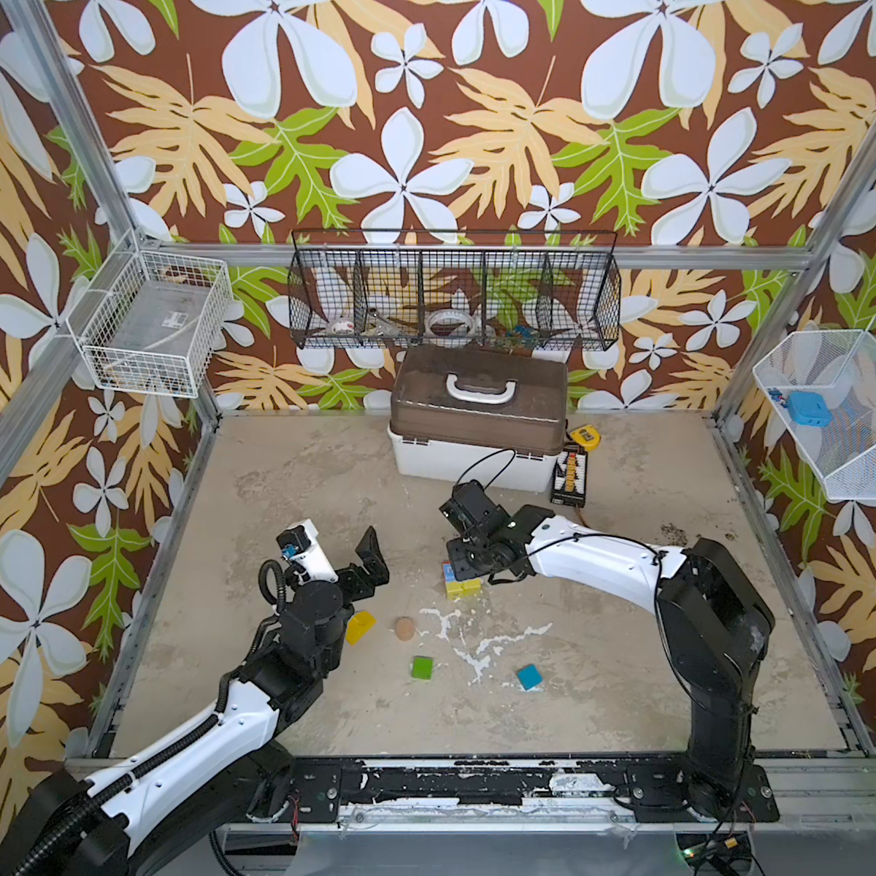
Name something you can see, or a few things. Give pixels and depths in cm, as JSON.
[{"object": "teal cube block", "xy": [530, 677], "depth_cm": 86.3}, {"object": "green cube block", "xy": [422, 666], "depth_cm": 87.1}, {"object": "white wire basket", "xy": [156, 323], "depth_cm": 87.3}, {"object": "black wire basket", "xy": [423, 290], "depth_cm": 98.5}, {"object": "black battery holder", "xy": [570, 473], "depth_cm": 110.3}, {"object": "blue object in basket", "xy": [809, 408], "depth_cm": 87.0}]
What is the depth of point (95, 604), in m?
0.854
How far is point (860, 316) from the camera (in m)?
0.864
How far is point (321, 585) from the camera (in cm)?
63.1
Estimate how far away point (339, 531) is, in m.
1.033
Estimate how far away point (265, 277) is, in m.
0.995
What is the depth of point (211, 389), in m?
1.215
